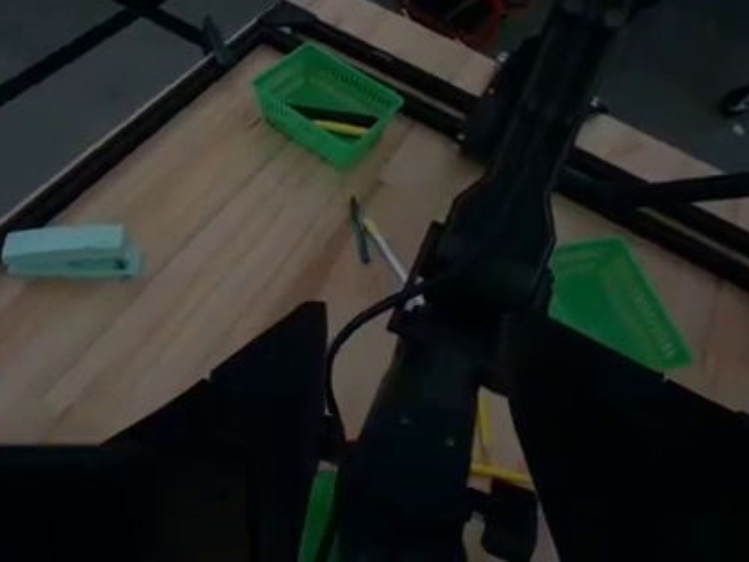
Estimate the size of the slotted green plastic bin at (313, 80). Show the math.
Physical span ≈ 16.0 cm
Edges: (270, 69), (378, 138)
Span in pixels = √((378 - 270)² + (138 - 69)²) = 128 px
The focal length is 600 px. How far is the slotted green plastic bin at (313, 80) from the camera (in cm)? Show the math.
Distance from the camera = focal length · physical span / span in pixels = 600 · 16.0 / 128 = 75.0 cm
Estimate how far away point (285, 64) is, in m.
0.739
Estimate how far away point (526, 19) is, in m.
2.277
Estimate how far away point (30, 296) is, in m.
0.569
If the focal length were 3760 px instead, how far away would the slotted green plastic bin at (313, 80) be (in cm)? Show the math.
Distance from the camera = focal length · physical span / span in pixels = 3760 · 16.0 / 128 = 470.0 cm
